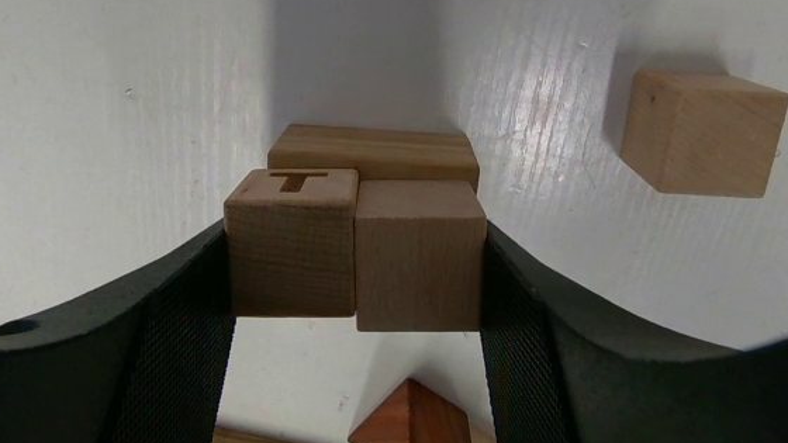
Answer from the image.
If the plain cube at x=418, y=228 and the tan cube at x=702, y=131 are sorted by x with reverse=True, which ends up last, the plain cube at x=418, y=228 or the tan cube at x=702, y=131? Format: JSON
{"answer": "the plain cube"}

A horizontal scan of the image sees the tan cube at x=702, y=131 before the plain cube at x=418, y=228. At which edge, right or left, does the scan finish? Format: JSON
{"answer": "left"}

